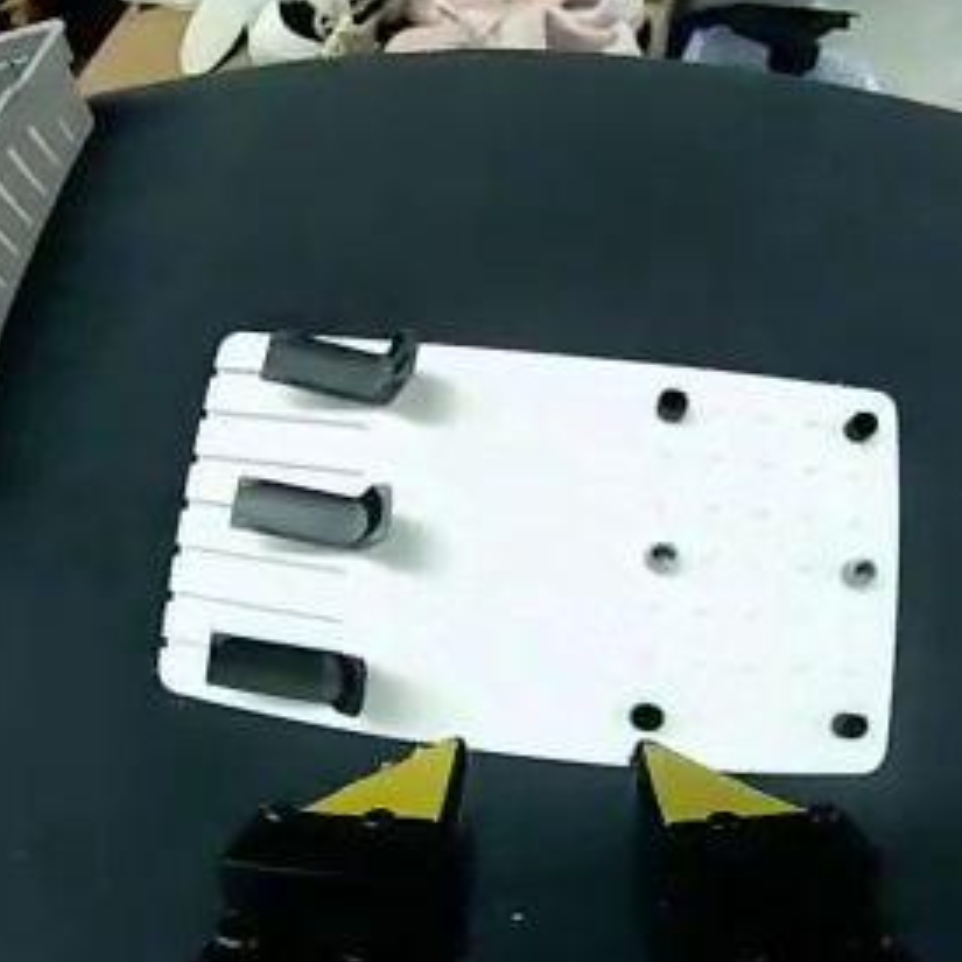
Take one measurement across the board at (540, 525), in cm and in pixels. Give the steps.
Real span: about 15.8 cm
Endpoints: (518, 753), (557, 360)
Span in pixels = sqrt((557 - 518)^2 + (753 - 360)^2) = 395 px
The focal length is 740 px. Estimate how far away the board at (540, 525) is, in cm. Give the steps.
Depth = focal length * real span / span in pixels = 740 * 15.8 / 395 = 29.6 cm
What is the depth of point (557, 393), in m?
0.299
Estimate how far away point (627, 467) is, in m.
0.291
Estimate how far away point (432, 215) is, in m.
0.333
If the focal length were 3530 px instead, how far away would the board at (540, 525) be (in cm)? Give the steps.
Depth = focal length * real span / span in pixels = 3530 * 15.8 / 395 = 141.2 cm
